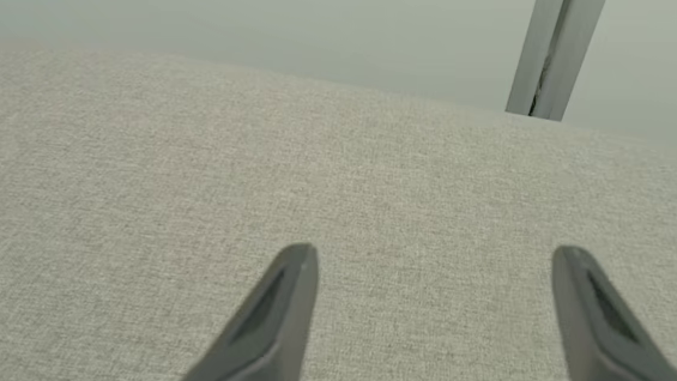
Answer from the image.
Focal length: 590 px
Please report the distance between the lens and pixel column 409, row 143. Use centimeters. A rough figure will do.
Looking through the camera, pixel column 409, row 143 is about 36 cm away.
Say the depth of pixel column 586, row 356. Use centimeters. A rough figure will do.
Judging by eye, pixel column 586, row 356 is 8 cm from the camera.
Say the depth of pixel column 674, row 110. Use centimeters. A rough figure will do.
The distance between the camera and pixel column 674, row 110 comes out to 71 cm.
Compare the depth of pixel column 574, row 26 and pixel column 54, row 262; which is closer to the camera?
In the comparison between pixel column 574, row 26 and pixel column 54, row 262, the closer to the camera is pixel column 54, row 262.
What's the depth to pixel column 421, row 294? Use centimeters. A rough figure will do.
Along the camera's viewing axis, pixel column 421, row 294 is 24 cm out.
the depth at pixel column 231, row 36? Use centimeters. A rough figure will do.
Measured from the camera, pixel column 231, row 36 is 73 cm away.
How far apart, point to point, are pixel column 54, row 262 and pixel column 574, row 26? Use centimeters. A rough figure will do.
The Euclidean distance from pixel column 54, row 262 to pixel column 574, row 26 measures 63 cm.
